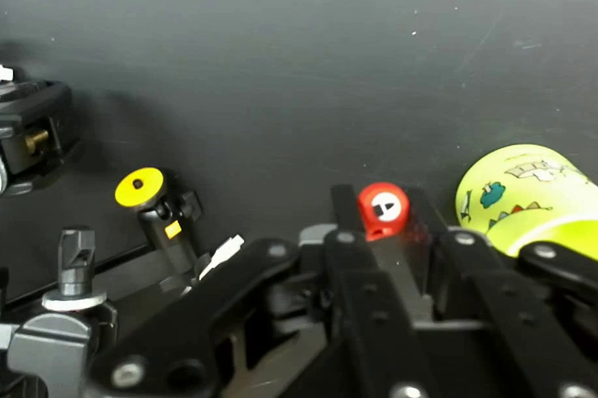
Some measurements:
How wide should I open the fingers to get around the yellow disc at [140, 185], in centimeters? Roughly 3 centimeters.
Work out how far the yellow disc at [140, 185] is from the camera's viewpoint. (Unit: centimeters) About 32 centimeters from the camera.
